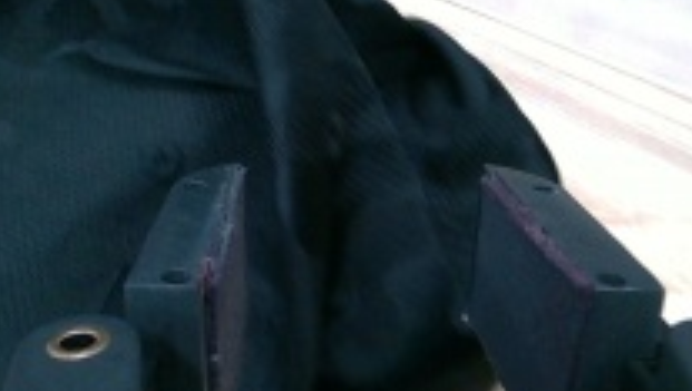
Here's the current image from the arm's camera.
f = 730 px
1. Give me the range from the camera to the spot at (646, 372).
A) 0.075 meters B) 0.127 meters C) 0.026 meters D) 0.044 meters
A
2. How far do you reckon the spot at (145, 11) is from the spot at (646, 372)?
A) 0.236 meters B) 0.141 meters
B
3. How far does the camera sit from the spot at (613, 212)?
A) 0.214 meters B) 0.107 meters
A
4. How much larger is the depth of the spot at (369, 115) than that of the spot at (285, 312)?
0.025 meters.
